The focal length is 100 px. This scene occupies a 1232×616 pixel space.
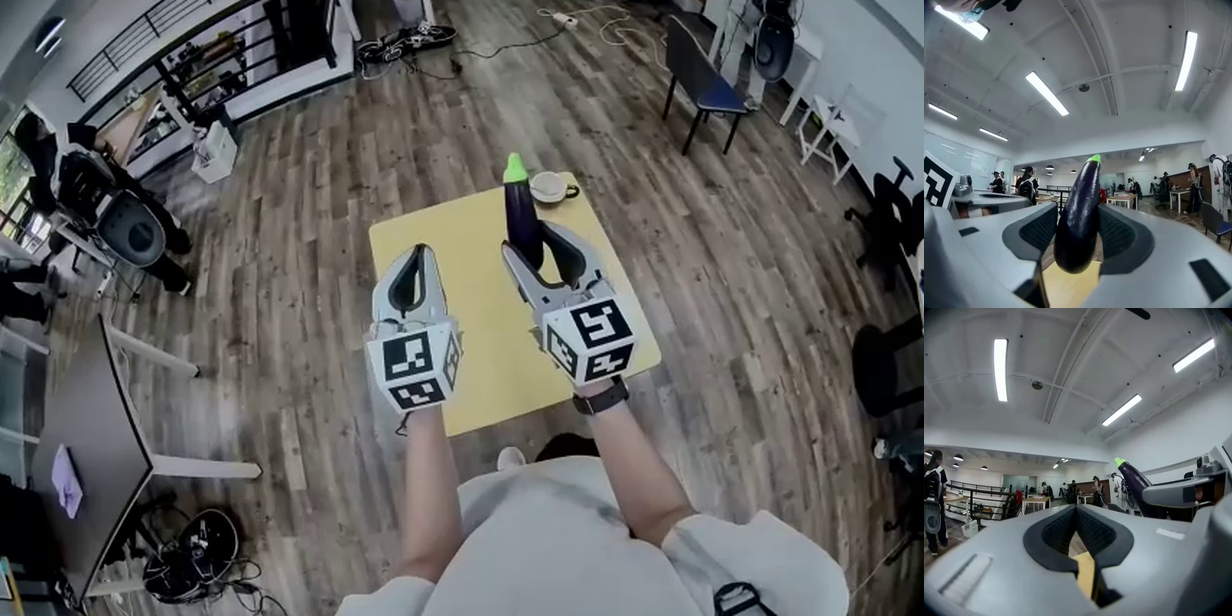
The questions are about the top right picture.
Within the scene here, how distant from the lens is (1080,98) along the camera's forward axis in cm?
271.8

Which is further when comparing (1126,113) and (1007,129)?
(1007,129)

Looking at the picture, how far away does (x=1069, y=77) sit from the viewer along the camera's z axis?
2.067 metres

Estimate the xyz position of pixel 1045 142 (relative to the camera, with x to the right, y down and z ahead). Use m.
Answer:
(-1.454, -0.527, 4.123)

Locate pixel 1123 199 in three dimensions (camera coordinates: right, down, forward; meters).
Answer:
(1.430, 1.426, 2.669)

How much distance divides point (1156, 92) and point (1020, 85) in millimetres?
3935

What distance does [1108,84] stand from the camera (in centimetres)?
214.1

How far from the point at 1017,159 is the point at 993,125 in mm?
2169

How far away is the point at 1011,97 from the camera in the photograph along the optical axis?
2.568 metres

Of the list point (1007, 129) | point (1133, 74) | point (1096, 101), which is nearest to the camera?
point (1133, 74)

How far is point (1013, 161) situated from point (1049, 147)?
2.680 metres

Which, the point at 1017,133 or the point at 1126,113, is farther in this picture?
the point at 1017,133

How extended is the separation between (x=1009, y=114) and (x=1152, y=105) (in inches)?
212.78

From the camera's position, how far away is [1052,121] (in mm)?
3880

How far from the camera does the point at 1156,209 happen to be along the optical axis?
123.58 inches

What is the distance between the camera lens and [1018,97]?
8.645ft

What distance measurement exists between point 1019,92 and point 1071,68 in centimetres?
178.0

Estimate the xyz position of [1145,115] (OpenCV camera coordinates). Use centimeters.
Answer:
(219.0, -126.3, 261.6)

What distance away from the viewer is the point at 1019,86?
88.28 inches

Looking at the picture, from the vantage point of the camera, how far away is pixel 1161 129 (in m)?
2.295

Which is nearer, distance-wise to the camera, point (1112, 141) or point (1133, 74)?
point (1133, 74)

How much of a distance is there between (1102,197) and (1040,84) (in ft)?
11.217

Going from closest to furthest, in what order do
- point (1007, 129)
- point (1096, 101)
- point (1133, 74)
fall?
point (1133, 74)
point (1096, 101)
point (1007, 129)
